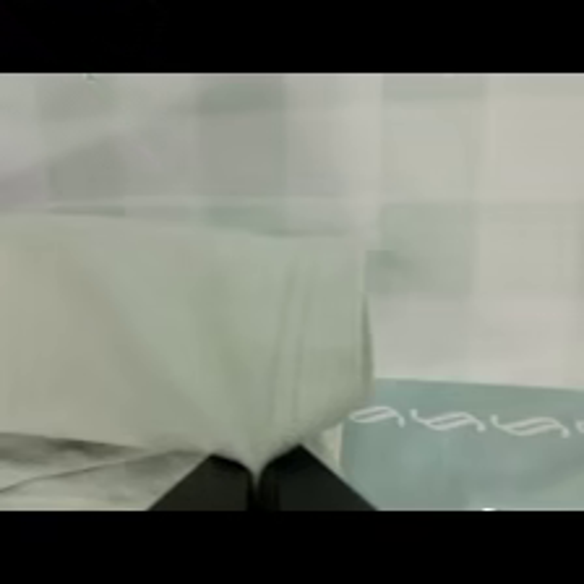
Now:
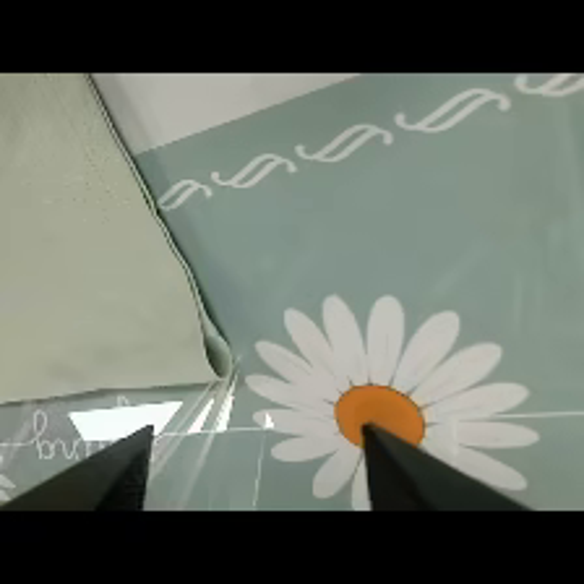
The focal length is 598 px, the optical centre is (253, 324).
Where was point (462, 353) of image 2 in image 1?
out of view
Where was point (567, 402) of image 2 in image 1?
out of view
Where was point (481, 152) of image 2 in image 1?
out of view
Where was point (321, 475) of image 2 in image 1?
out of view
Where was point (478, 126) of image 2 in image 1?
out of view
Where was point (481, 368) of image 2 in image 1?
out of view
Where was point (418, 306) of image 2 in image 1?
out of view
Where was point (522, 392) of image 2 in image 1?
out of view
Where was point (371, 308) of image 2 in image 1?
out of view
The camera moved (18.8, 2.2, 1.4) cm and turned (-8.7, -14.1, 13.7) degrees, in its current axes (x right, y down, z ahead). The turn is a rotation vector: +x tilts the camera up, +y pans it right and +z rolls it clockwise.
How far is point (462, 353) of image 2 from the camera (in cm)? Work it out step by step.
Match in image 1: out of view, so can't triangulate
Estimated depth ≈ 22.9 cm
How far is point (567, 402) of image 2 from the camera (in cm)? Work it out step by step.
Match in image 1: out of view, so can't triangulate
Estimated depth ≈ 22.5 cm
